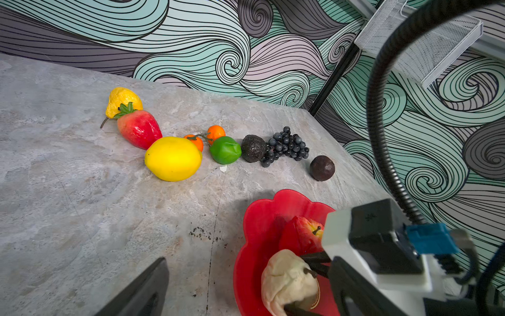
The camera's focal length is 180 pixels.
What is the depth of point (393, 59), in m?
0.072
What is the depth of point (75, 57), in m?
0.406
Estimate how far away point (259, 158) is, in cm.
39.3
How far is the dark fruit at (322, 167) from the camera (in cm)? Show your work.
True size ≈ 6.0 cm
Edge pixels: (313, 177), (330, 159)
Size in the image = √((330 − 313)² + (177 − 159)²) = 25 px
Distance from the camera = focal length × true size / size in the image = 180 × 6.0 / 25 = 43.2 cm
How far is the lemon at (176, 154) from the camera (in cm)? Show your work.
True size ≈ 7.2 cm
Edge pixels: (156, 175), (190, 141)
Size in the image = √((190 − 156)² + (175 − 141)²) = 48 px
Distance from the camera = focal length × true size / size in the image = 180 × 7.2 / 48 = 27.0 cm
